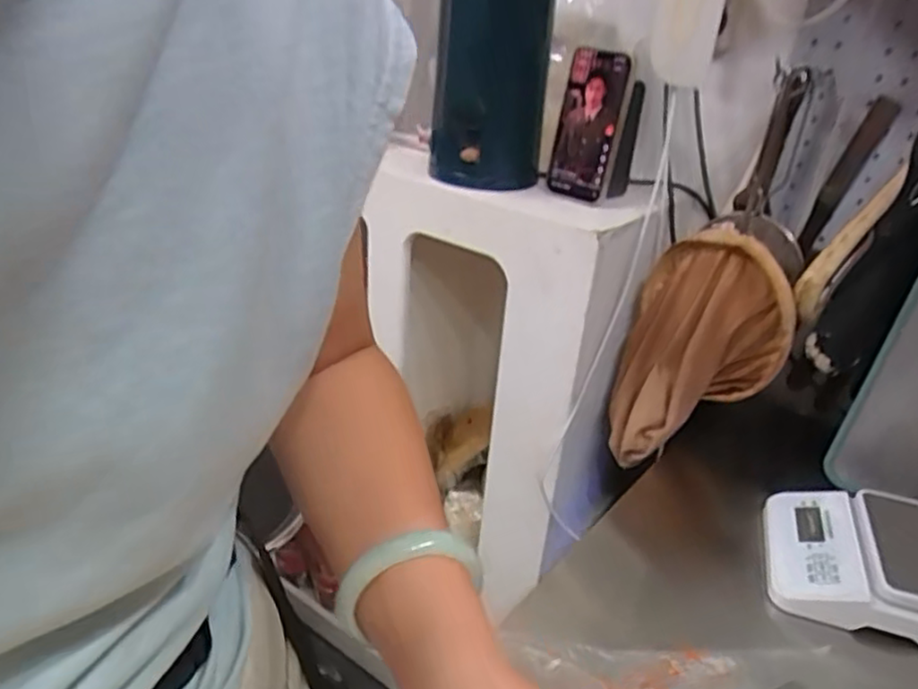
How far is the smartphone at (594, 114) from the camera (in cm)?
82.0
